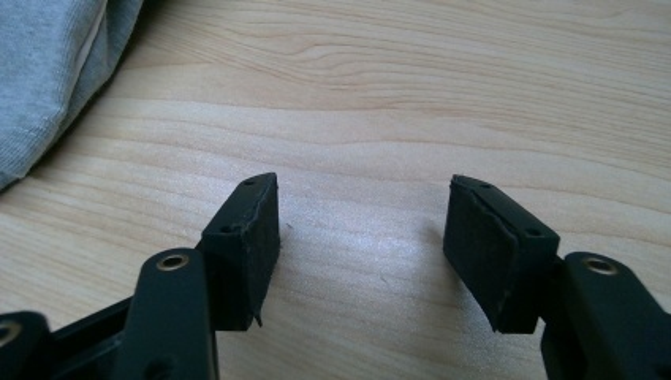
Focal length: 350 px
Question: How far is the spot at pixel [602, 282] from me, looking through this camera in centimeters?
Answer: Around 6.0 cm.

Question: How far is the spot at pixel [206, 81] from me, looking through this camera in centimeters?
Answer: Around 14.2 cm.

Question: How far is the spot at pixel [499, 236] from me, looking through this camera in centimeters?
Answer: Around 7.2 cm.

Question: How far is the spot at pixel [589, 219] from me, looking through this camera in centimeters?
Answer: Around 11.2 cm.

